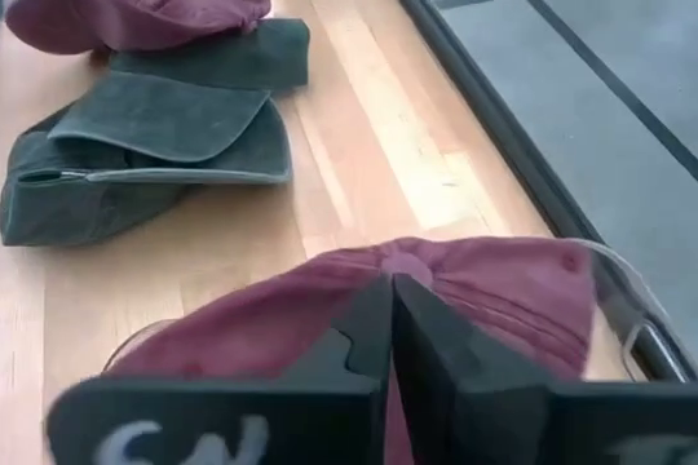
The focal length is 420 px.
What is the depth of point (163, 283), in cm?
30.6
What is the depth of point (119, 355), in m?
0.278
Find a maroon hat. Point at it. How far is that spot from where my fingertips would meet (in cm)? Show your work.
Where the fingertips would meet: at (388, 304), depth ≈ 10.9 cm
Maroon hat: at (66, 26), depth ≈ 34.9 cm
Forward = object depth - fingertip depth = 34.9 - 10.9 = 24.0 cm
Right of the fingertips ≈ -24.6 cm
Down from the fingertips ≈ -19.1 cm
Distance = √(forward² + right² + down²) = √(24.0² + (-24.6)² + (-19.1)²) = 39.3 cm
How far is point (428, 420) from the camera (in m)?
0.072
